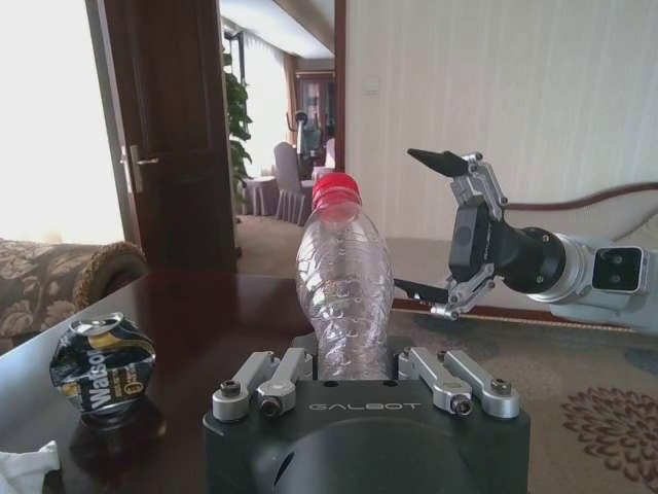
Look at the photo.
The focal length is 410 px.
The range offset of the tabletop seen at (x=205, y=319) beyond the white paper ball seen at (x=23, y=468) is 1.1 ft.
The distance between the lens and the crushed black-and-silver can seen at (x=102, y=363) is 1.4 ft.
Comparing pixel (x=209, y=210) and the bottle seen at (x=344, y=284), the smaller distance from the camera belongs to the bottle seen at (x=344, y=284).
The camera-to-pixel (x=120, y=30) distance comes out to 6.2 ft.
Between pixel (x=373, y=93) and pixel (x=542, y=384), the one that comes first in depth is pixel (x=542, y=384).
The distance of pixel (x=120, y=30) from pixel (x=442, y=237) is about 6.9 ft.
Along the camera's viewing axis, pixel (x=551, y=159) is 7.7 ft out.
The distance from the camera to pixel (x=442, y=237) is 8.6 ft.
